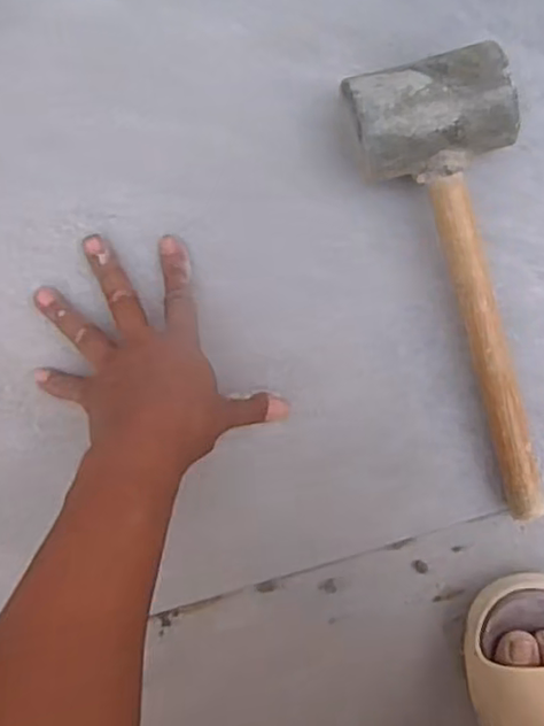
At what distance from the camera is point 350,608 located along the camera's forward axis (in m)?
0.53

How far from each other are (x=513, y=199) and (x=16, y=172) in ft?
1.13

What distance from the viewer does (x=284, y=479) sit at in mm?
512

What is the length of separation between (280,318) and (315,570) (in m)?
0.18

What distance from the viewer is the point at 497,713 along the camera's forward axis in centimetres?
47.9

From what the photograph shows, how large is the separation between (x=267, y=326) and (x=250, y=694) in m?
0.27

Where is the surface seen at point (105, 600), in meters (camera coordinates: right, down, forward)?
(-0.073, 0.105, 0.333)

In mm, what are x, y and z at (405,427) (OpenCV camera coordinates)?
(97, 46, 507)

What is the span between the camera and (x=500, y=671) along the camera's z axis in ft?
1.58

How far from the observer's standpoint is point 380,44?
1.573 feet

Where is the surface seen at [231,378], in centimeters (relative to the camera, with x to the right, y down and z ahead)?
(-2.7, 1.0, 50.1)

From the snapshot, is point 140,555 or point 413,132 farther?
point 413,132

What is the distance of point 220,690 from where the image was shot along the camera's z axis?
0.53 metres

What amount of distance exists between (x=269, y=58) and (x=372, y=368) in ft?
0.74

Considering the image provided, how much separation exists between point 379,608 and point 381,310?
21.8cm

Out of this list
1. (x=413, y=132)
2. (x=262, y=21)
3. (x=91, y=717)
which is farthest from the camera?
(x=262, y=21)

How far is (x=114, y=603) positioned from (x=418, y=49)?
39.3 centimetres

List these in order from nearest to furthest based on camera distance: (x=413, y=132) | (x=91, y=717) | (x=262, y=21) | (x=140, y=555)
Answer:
(x=91, y=717)
(x=140, y=555)
(x=413, y=132)
(x=262, y=21)

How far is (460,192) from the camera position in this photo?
17.49 inches

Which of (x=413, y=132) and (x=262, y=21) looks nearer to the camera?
(x=413, y=132)

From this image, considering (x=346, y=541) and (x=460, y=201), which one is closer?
(x=460, y=201)

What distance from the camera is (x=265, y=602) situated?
528 millimetres

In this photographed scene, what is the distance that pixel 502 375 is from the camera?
18.45 inches
